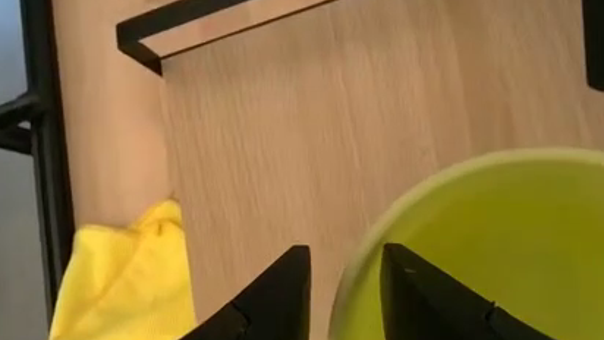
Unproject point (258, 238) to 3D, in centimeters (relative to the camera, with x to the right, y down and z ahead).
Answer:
(-1.8, 2.8, 19.6)

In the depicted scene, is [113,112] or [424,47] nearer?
[424,47]

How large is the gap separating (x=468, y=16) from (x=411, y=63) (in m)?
0.030

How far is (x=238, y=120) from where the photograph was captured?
0.211m

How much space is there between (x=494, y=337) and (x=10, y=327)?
1911 mm

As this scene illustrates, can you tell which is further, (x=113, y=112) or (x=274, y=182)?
(x=113, y=112)

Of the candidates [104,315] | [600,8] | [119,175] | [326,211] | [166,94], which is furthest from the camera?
[119,175]

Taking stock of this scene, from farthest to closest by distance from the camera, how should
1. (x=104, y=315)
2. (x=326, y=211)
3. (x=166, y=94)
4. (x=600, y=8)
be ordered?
(x=104, y=315), (x=166, y=94), (x=326, y=211), (x=600, y=8)

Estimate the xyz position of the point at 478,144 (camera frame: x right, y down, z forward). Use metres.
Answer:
(0.069, -0.010, 0.184)

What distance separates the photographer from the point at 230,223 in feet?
0.659

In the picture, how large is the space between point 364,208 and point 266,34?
0.091m

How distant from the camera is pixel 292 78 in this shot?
0.685 feet

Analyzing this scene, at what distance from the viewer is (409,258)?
0.309 feet

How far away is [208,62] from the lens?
0.220 m

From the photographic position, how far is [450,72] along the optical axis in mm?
194

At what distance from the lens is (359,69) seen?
0.666 feet

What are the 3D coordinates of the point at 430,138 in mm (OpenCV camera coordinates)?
(51, -12, 189)

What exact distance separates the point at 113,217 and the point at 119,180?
31 millimetres

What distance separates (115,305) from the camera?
354mm

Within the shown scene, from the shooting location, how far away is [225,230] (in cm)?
20.1

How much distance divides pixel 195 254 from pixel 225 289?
0.80 inches

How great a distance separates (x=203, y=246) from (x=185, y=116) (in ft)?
0.198

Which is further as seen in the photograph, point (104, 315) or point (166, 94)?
point (104, 315)
